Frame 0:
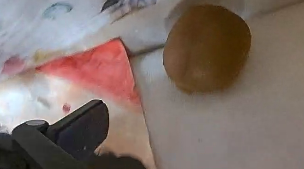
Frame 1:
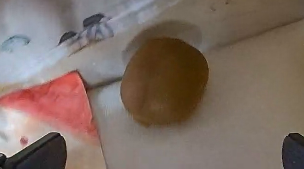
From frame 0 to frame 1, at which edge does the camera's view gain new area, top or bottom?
Top.
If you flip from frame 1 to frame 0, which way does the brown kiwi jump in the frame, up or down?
Up.
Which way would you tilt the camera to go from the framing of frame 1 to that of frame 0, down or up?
Down.
